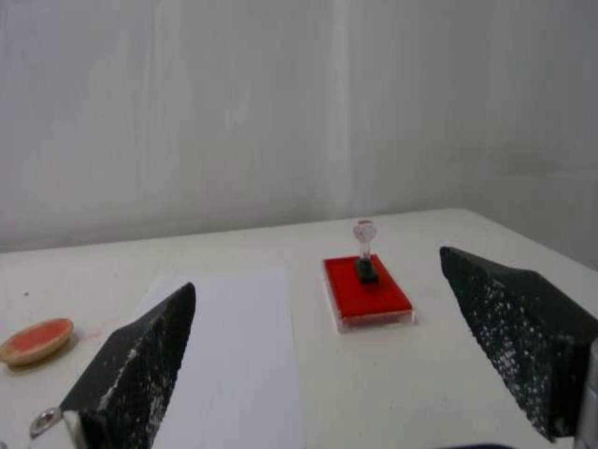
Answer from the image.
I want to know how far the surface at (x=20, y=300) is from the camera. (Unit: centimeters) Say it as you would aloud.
Forty-three centimetres.
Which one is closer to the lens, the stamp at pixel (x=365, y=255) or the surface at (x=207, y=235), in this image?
The stamp at pixel (x=365, y=255).
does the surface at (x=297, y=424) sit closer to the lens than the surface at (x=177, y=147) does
Yes.
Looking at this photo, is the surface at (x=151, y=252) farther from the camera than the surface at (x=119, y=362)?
Yes.
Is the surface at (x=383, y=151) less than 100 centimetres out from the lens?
Yes.
